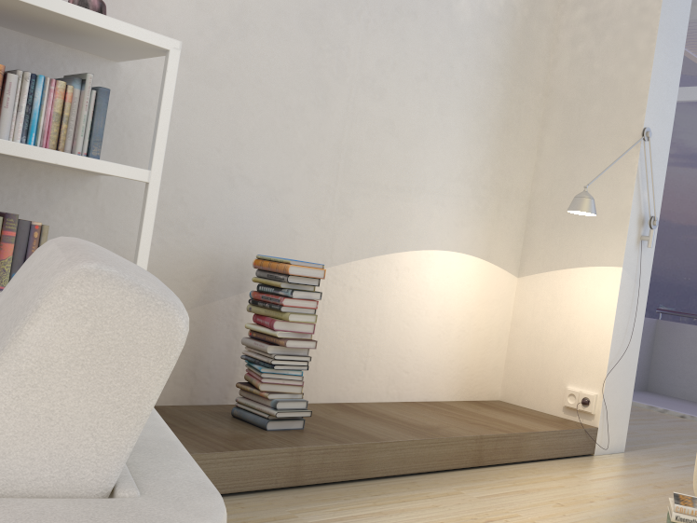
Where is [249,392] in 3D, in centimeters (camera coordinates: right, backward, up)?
(-42, -350, -55)

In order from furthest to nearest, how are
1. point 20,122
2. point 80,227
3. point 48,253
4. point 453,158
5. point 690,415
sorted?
point 690,415, point 453,158, point 80,227, point 20,122, point 48,253

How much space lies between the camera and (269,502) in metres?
2.95

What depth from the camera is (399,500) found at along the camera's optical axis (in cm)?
320

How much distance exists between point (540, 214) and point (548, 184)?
20 cm

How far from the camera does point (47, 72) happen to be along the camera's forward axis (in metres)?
3.09

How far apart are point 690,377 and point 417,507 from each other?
5.76 m

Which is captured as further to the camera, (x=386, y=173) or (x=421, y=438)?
(x=386, y=173)

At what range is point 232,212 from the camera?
3.69 metres

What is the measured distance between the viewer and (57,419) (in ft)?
3.12

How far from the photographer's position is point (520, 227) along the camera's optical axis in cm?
513

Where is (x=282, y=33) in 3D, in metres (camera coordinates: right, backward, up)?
(-0.30, -3.77, 1.03)

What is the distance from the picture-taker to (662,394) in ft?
26.7

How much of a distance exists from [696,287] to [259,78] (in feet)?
28.3

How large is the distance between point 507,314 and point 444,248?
76cm

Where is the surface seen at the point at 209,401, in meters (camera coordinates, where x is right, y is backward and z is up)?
(-0.62, -3.71, -0.62)

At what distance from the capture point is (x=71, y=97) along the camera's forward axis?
2.75 metres

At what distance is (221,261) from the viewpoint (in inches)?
145

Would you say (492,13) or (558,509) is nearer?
(558,509)

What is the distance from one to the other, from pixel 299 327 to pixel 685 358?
5.86 metres

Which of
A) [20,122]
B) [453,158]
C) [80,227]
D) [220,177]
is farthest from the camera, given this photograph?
[453,158]

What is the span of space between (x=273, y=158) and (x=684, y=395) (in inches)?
231

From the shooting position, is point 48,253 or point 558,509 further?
point 558,509
